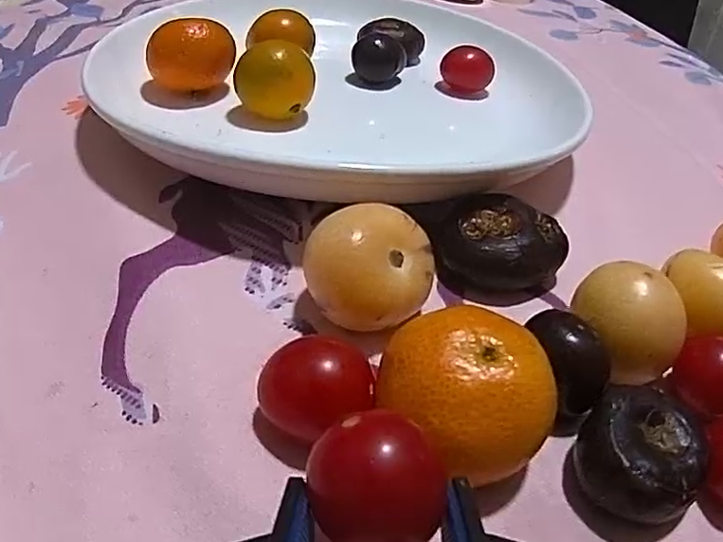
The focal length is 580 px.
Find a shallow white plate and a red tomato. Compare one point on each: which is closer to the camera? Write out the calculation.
Shallow white plate: at (412, 141), depth ≈ 26.2 cm
Red tomato: at (375, 475), depth ≈ 10.8 cm
Compare the depths: 10.8 < 26.2
Closer to the camera: red tomato
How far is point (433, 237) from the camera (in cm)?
21.3
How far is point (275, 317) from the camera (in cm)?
18.6
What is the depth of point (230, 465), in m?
0.149
